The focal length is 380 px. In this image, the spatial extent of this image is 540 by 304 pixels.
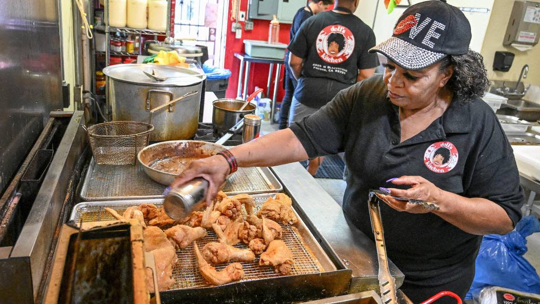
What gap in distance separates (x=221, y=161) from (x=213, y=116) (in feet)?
3.71

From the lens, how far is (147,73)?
7.13 ft

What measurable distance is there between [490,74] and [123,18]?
201 inches

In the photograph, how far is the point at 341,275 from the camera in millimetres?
1229

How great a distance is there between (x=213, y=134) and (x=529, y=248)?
3.62m

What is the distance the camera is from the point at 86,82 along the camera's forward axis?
3888mm

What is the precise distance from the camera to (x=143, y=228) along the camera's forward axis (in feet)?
4.45

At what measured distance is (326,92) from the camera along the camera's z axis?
13.3ft

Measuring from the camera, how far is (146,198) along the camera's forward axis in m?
1.62

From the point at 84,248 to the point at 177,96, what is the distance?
142 centimetres

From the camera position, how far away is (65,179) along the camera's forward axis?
4.47ft

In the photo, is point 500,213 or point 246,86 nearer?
point 500,213

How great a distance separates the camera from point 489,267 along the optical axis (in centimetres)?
297

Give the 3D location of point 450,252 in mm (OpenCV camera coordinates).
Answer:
(789, 436, 1663)

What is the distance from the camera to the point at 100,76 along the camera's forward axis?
15.6 ft

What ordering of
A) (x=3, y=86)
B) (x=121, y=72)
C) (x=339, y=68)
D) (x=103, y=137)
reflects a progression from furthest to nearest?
(x=339, y=68)
(x=121, y=72)
(x=103, y=137)
(x=3, y=86)

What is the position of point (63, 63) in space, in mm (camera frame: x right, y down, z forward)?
(-1435, -611, 2654)

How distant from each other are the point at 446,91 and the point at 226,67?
20.9 feet

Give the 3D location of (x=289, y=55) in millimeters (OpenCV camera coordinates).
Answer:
(212, -1019, 4055)

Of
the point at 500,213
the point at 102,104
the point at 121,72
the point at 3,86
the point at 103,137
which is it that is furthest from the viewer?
the point at 102,104

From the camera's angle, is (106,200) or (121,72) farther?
(121,72)

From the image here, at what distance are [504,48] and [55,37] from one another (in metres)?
5.80

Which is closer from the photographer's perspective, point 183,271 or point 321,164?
point 183,271
